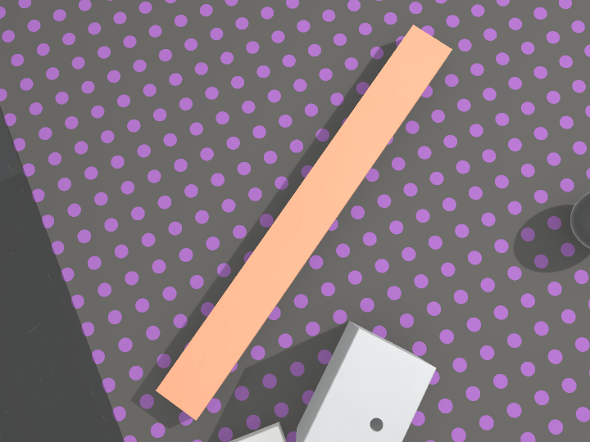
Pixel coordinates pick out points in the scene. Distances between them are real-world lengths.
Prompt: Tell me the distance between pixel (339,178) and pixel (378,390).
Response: about 13 cm

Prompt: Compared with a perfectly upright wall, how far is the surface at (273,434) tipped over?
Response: about 89 deg

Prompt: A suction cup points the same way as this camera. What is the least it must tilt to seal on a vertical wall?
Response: about 83 deg

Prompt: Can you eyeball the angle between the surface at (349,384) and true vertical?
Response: about 90 deg

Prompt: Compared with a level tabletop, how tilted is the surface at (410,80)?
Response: about 0 deg

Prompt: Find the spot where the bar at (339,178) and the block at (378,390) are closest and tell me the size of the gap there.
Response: about 4 cm

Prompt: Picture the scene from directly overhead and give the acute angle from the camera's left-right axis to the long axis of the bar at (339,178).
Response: about 55 deg

